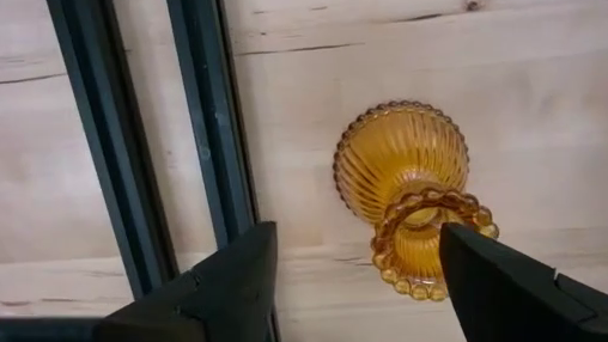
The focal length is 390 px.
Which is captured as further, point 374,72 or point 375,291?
point 375,291

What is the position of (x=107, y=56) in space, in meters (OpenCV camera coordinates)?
(-0.093, -0.054, 0.187)

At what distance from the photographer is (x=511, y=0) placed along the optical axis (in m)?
0.171

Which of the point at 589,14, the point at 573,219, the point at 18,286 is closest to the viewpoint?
the point at 589,14

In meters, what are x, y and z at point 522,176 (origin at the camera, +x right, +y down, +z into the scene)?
(0.112, 0.003, 0.193)

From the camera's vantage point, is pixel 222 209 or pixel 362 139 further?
pixel 222 209

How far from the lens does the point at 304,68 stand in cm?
19.1

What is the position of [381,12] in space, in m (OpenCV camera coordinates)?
(0.036, -0.074, 0.180)

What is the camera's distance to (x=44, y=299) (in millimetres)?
246

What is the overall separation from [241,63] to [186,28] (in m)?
0.030

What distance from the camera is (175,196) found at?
21.9 cm

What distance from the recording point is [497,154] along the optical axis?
192 millimetres

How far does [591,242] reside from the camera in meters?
0.199

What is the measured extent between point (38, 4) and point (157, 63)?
6.1 centimetres

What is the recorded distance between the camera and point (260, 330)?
0.292 ft

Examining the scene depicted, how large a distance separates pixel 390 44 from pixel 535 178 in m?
0.101

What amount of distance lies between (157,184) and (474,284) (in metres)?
0.180

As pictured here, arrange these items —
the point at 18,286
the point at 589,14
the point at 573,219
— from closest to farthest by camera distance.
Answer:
the point at 589,14
the point at 573,219
the point at 18,286

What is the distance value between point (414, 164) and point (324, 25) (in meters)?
0.081

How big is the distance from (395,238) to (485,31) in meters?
0.115

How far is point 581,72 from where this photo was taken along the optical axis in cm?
17.6

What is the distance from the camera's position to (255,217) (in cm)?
21.1
